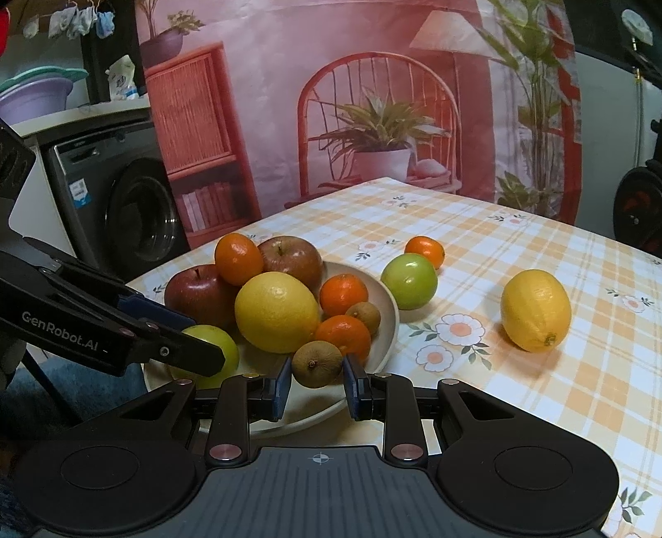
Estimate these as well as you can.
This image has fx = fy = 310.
Cutting the photo along a vertical line between the green apple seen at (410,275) and the lemon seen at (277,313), which half, left or right, would the lemon end up in?
A) left B) right
=> A
Would a rightward swipe starting at the green apple, as seen by the camera, head toward the lemon?
A) yes B) no
=> B
